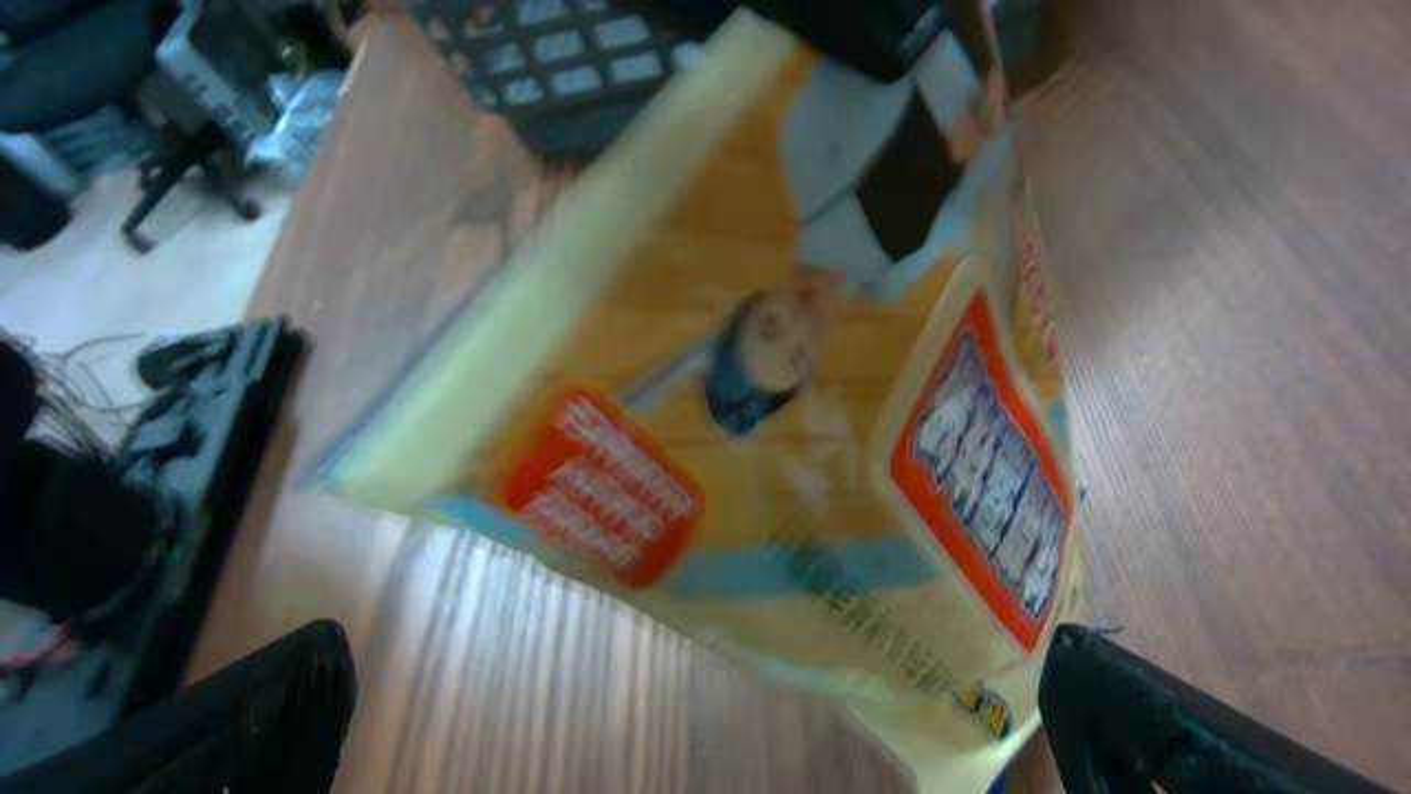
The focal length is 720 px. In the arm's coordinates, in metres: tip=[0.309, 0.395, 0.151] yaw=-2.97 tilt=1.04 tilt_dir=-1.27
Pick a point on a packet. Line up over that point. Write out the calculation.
Packet: at (728, 406)
Spot straight below the gripper: (807, 790)
Gap right in the picture ≈ 0.006 m (measured parallel to the ground, though from here the point appears left of the landing spot)
Gap up in the picture ≈ 0.031 m
Picture right, in the arm's axes = (cos(yaw), sin(yaw)) = (cos(-2.97), sin(-2.97)) = (-0.985, -0.171)
Picture up, in the arm's axes = (-sin(yaw), cos(yaw)) = (0.171, -0.985)
Move = gap right × picture right + gap up × picture up = 0.006 × (-0.985, -0.171) + 0.031 × (0.171, -0.985) = (-0.001, -0.032) m
Target = tip + move = (0.309, 0.395) + (-0.001, -0.032) = (0.308, 0.363) m
Distance to move = √((-0.001)² + (-0.032)²) = 0.032 m
Lined up already (within 0.02 m)? 0.032 ≥ 0.02, so no
